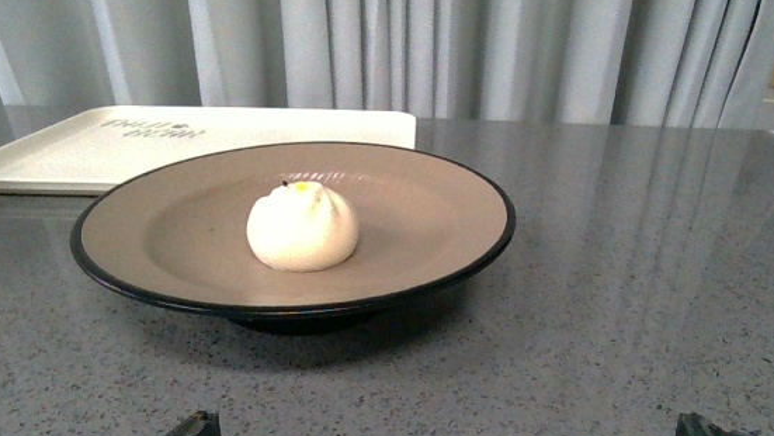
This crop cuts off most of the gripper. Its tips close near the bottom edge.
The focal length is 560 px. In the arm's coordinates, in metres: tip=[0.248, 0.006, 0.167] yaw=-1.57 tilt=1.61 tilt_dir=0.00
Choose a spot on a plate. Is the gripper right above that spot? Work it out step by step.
Plate: at (160, 239)
Going straight down, the gripper lands: below the image
Gap right in the image ≈ -0.134 m
Gap up in the image ≈ 0.206 m
Image right, in the arm's axes = (cos(yaw), sin(yaw)) = (cos(-1.57), sin(-1.57)) = (0.001, -1.000)
Image up, in the arm's axes = (-sin(yaw), cos(yaw)) = (1.000, 0.001)
Move = gap right · image right + gap up · image up = -0.134 · (0.001, -1.000) + 0.206 · (1.000, 0.001) = (0.206, 0.134) m
New position = tip + move = (0.248, 0.006) + (0.206, 0.134) = (0.454, 0.140) m
Distance to move = √(0.206² + 0.134²) = 0.246 m
Lined up (within 0.02 m)? 0.246 ≥ 0.02, so no
